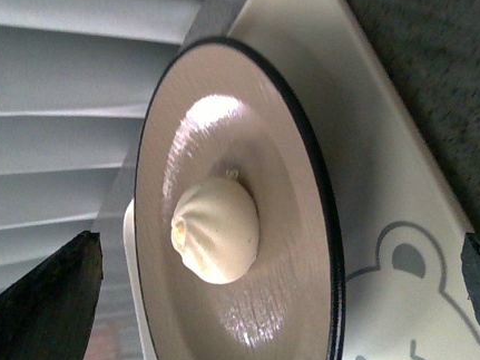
Depth-wise, along the approach, the tray at (x=368, y=195) lies in front of the fingers by 3.2 inches.
Taken left-right from the claw, the tray at (x=368, y=195) is located 2.0 inches to the right.
To line the gripper up with the plate at (x=256, y=341) in its own frame, it must move 5.4 inches down.
